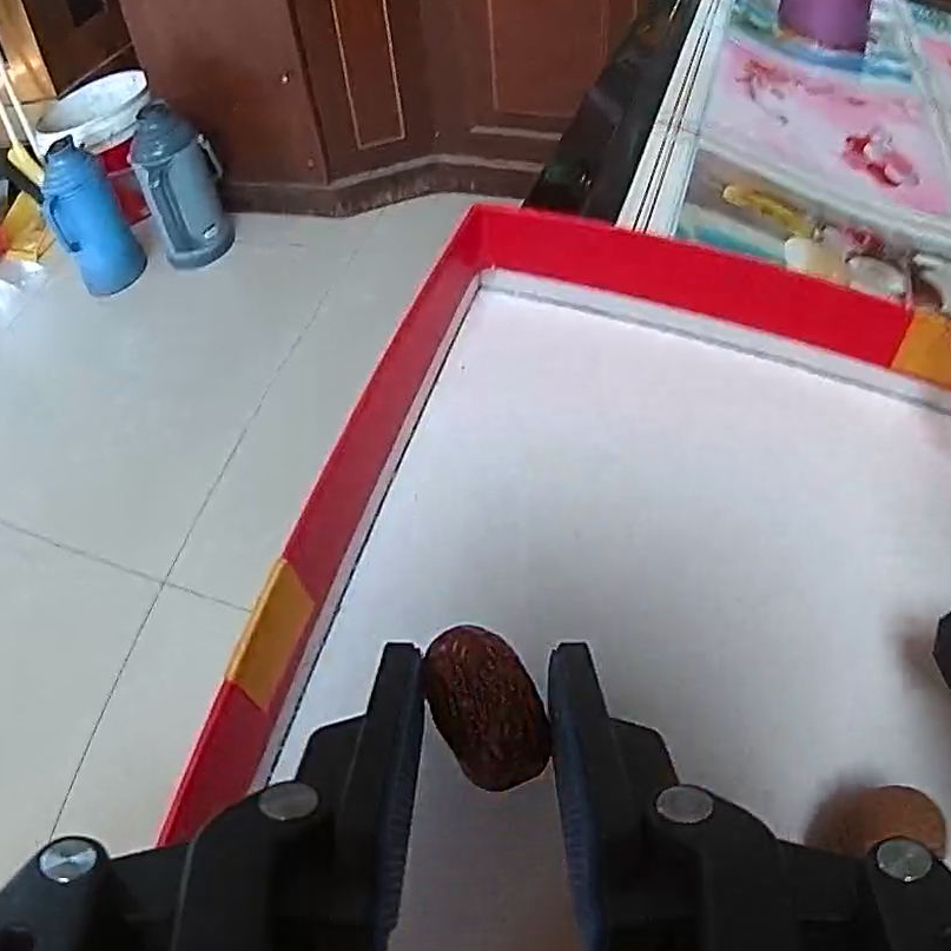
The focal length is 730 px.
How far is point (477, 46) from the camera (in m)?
1.23
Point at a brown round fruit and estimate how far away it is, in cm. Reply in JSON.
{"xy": [879, 823], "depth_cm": 10.4}
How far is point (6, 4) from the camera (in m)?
1.17
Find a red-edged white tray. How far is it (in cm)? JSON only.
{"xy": [674, 273], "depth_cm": 18.7}
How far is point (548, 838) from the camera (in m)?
0.12
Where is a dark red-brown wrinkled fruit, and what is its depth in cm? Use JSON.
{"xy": [488, 739], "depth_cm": 11.0}
